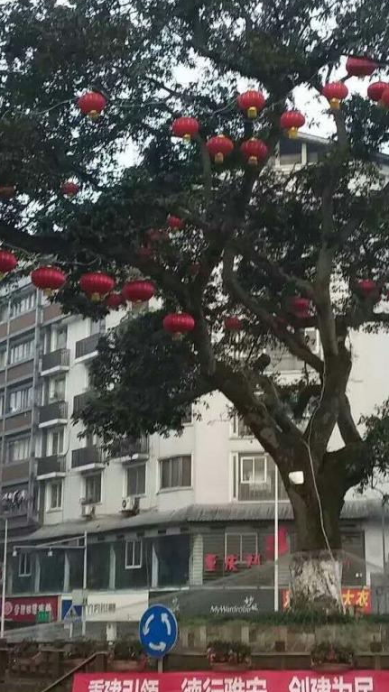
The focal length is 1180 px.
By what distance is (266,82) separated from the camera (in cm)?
1740

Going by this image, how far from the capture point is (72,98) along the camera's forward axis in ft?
53.4

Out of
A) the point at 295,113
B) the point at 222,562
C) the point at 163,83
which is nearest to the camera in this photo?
the point at 295,113

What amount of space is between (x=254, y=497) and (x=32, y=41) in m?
30.4

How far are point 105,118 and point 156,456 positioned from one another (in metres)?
32.2

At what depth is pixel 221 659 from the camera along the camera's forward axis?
49.5ft

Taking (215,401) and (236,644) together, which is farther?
(215,401)

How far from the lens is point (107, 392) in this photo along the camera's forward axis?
20.2 meters

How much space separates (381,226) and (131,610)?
25109 millimetres

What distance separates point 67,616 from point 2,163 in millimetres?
30007

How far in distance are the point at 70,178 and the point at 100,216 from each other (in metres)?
1.13

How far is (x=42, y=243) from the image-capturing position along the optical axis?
1634 cm

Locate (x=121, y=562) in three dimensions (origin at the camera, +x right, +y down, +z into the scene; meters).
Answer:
(-3.00, 8.91, 48.91)

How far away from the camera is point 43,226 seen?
1605cm

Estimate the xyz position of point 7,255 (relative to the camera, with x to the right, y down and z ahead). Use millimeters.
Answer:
(-2074, -1005, 13120)

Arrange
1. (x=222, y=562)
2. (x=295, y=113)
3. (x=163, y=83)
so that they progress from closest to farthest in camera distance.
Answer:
(x=295, y=113) < (x=163, y=83) < (x=222, y=562)

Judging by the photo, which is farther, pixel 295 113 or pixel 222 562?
pixel 222 562

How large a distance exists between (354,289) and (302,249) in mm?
1074

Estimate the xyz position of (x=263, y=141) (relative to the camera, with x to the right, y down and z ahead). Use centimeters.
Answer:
(99, -295, 1684)

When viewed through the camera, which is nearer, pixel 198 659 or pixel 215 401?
pixel 198 659

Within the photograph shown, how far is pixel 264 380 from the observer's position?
18720 mm

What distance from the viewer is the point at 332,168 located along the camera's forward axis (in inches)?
695

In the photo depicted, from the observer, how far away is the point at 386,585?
19.5 meters
